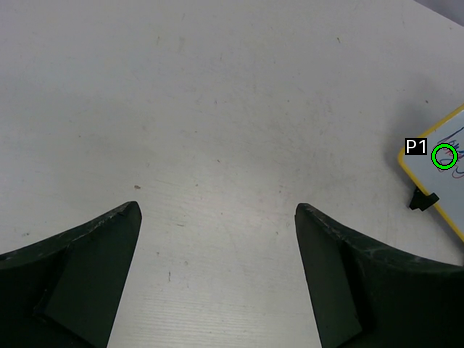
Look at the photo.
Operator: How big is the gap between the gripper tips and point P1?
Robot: Looks like 17.0 in.
